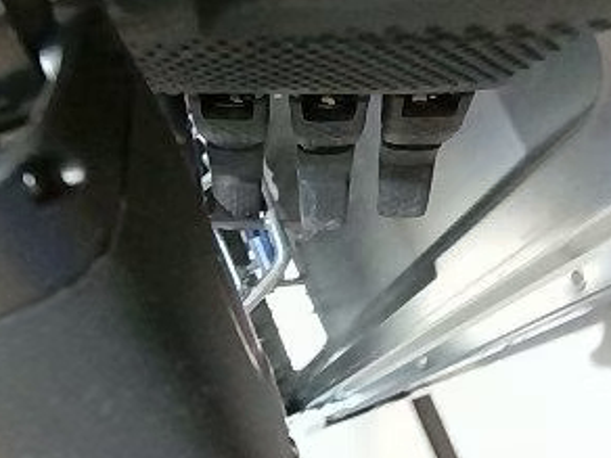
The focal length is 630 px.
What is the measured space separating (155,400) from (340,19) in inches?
1.80

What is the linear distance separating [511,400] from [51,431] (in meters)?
0.798

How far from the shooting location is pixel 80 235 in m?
0.061

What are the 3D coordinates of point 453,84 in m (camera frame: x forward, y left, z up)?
(0.088, -0.019, 0.018)

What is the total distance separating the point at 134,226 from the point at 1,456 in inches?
1.23

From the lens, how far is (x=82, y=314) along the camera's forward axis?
6.3 centimetres

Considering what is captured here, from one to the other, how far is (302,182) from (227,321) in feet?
0.319

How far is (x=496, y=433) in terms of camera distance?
0.787m

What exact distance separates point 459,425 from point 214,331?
31.93 inches

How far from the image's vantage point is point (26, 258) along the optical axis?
0.059 metres

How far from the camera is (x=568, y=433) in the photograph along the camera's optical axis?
74.2cm

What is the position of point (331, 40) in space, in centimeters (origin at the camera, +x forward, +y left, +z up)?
(7.8, -0.3, 2.1)

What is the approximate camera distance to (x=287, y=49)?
81 mm

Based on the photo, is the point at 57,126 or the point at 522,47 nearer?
the point at 57,126

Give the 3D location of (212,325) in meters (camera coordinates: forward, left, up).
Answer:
(0.073, 0.011, -0.011)

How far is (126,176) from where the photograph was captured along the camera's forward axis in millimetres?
64

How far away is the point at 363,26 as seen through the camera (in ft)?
0.246

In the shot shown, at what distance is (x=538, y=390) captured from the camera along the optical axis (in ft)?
2.525

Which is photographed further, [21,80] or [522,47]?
[522,47]
